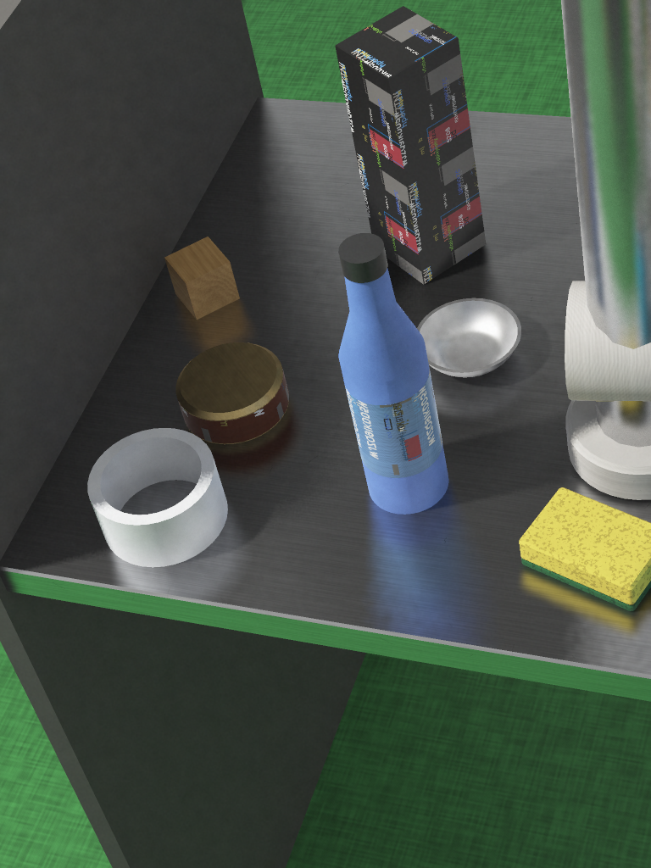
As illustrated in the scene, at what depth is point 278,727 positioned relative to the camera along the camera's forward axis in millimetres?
1959

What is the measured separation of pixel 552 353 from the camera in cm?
139.0

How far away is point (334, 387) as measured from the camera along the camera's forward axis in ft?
4.608

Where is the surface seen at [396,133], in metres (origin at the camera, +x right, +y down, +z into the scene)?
(0.054, -0.229, 1.360)

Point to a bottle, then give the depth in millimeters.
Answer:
(389, 386), 1207 millimeters

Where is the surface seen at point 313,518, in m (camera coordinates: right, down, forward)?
(-0.009, 0.062, 1.314)

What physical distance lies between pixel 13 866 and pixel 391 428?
1.087 metres

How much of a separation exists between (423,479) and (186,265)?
0.318m

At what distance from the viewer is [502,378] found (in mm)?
1380

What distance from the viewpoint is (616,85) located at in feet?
3.400

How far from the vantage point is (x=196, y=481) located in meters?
1.355

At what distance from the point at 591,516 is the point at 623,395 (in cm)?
8.8

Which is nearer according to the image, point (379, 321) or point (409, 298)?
point (379, 321)

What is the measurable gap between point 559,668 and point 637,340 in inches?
8.88

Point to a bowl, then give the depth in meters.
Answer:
[470, 336], 1.412 meters

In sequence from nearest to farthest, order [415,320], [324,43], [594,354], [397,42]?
[594,354] < [397,42] < [415,320] < [324,43]

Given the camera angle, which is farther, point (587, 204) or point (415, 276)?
point (415, 276)

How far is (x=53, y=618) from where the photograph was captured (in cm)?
143.0

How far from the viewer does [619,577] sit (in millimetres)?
1196
